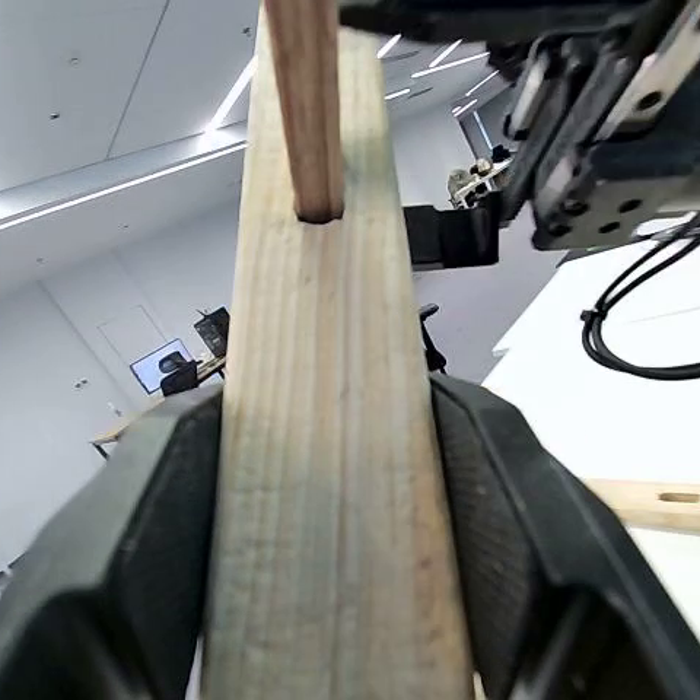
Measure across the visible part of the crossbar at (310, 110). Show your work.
Physical span ≈ 1.2 cm
Edge pixels: (280, 112), (338, 110)
Span in the image = sqrt((338 - 280)^2 + (112 - 110)^2) = 58 px
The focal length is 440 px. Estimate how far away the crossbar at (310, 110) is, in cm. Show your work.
Distance = focal length * physical span / span in the image = 440 * 1.2 / 58 = 9.1 cm
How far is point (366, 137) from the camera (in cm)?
11.7
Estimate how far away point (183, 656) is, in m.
0.064
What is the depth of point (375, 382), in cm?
8.4
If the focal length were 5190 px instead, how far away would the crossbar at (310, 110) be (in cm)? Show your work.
Distance = focal length * physical span / span in the image = 5190 * 1.2 / 58 = 107.4 cm
